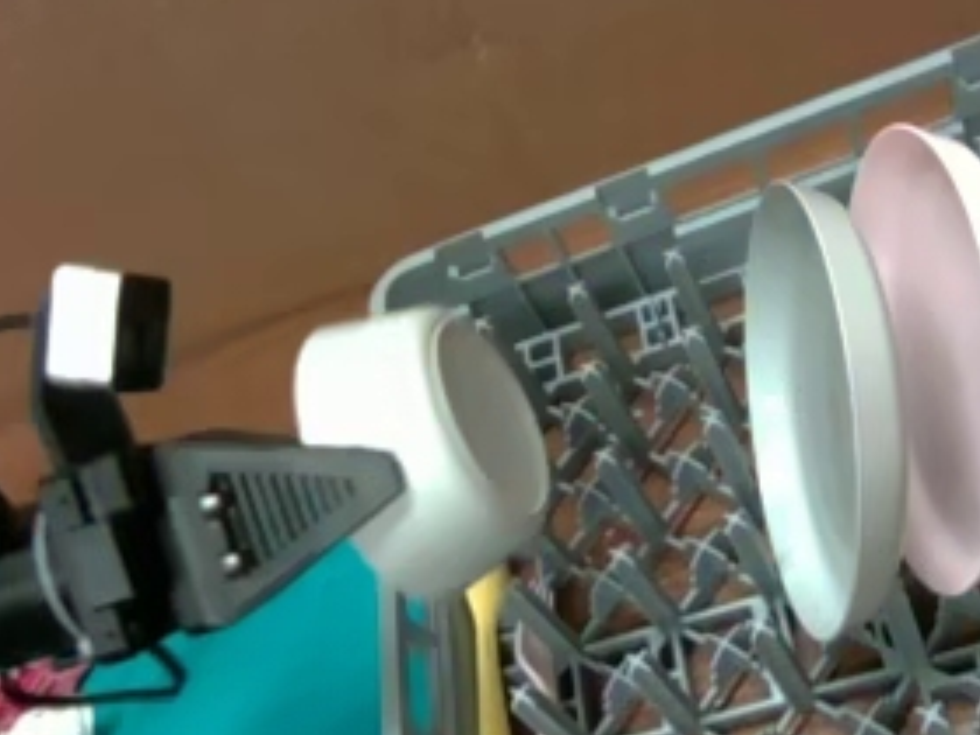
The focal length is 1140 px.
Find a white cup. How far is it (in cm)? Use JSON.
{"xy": [407, 390], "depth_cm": 39.9}
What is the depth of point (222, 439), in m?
0.382
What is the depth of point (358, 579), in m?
0.655
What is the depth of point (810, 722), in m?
0.510
